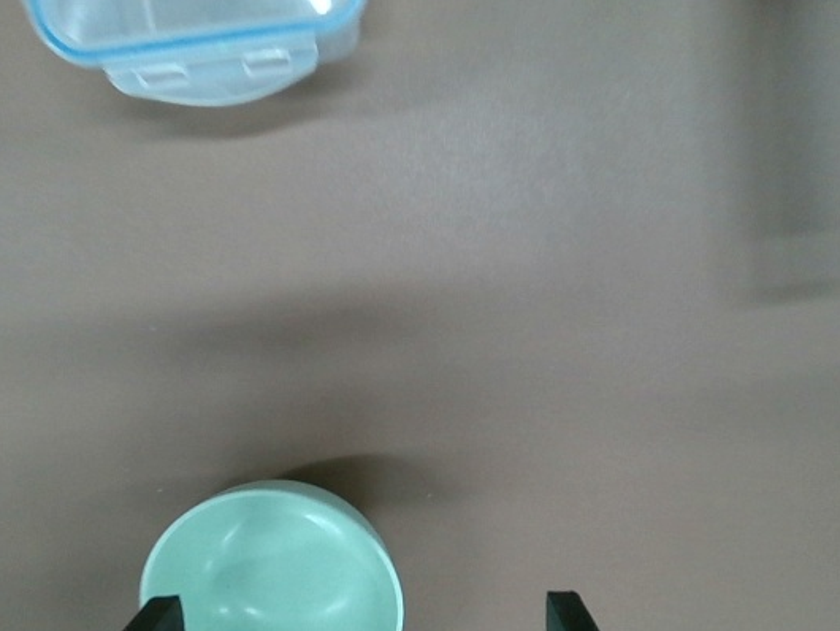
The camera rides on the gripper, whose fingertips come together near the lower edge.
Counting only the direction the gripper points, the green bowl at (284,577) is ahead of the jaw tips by 18.6 centimeters.
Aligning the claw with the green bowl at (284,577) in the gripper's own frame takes 5.9 centimeters left and 7.7 centimeters down.
